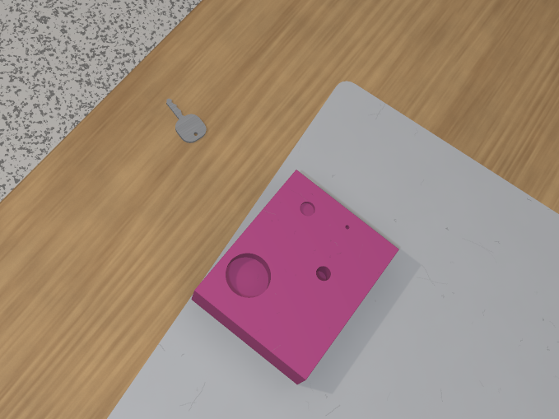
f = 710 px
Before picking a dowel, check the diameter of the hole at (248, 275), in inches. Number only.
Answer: 1.6
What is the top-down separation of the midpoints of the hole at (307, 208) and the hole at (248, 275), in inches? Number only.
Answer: 3.4
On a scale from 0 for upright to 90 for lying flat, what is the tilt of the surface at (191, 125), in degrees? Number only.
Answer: 90
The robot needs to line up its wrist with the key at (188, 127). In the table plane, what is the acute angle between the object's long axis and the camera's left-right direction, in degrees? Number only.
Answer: 51
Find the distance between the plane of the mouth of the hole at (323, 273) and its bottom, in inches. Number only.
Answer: 0.7
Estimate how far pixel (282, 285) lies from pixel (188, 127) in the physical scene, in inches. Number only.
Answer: 7.6
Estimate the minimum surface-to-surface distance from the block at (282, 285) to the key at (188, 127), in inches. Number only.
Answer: 3.8
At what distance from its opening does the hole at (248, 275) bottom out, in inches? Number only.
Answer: 0.5
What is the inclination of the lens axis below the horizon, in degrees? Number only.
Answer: 67
